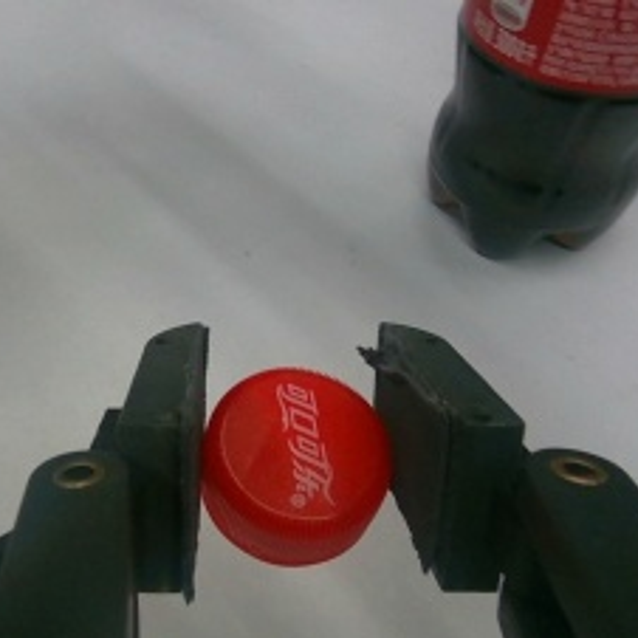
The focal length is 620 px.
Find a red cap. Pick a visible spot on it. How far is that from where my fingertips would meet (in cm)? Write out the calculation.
Where the fingertips would meet: at (284, 374), depth: about 11.2 cm
Red cap: at (295, 467), depth: about 8.4 cm
Ahead = object depth - fingertip depth = 8.4 - 11.2 = -2.8 cm
Right of the fingertips: about -0.1 cm
Down from the fingertips: about 1.1 cm
Distance = sqrt(ahead^2 + right^2 + down^2) = sqrt((-2.8)^2 + (-0.1)^2 + 1.1^2) = 3.0 cm
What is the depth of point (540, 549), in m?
0.063
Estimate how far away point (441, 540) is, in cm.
7.7
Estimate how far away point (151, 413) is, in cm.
7.5
